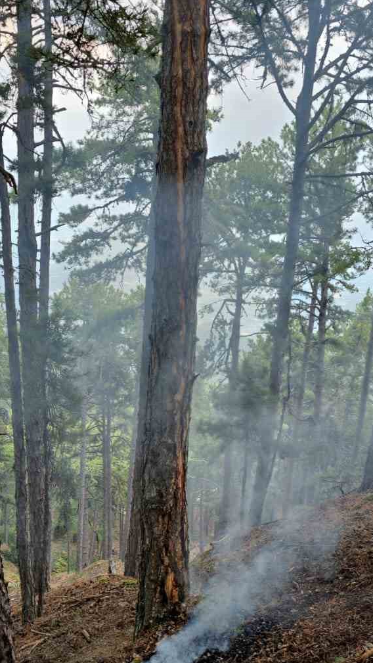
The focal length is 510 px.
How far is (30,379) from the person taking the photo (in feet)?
37.8

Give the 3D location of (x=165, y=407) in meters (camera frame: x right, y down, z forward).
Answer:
(-0.23, 0.88, 5.73)

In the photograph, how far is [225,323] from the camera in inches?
776

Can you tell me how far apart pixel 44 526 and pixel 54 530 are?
2995 cm

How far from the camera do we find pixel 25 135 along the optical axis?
10827mm

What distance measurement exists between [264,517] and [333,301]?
13734 millimetres

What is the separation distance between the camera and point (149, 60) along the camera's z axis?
507 inches

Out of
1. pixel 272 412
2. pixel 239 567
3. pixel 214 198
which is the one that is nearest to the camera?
pixel 239 567

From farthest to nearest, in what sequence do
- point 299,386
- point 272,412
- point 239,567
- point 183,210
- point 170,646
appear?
point 299,386
point 272,412
point 239,567
point 183,210
point 170,646

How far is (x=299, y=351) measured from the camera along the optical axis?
26.6 metres

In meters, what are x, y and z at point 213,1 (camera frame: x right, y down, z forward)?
(0.44, -5.04, 8.72)

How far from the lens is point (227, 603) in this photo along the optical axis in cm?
572

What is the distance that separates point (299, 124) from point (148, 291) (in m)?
5.03

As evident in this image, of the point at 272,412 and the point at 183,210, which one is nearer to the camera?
the point at 183,210

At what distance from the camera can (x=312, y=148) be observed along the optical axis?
1124cm

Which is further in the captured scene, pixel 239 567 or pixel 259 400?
pixel 259 400

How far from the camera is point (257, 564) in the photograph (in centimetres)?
747

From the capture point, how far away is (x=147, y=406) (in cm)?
584

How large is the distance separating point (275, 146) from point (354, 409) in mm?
22454

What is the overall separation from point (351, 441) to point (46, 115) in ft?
84.2

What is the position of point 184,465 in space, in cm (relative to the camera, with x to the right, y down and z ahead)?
(-2, 158, 578)

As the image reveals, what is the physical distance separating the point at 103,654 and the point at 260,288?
15.3 meters

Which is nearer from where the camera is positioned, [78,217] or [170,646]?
[170,646]
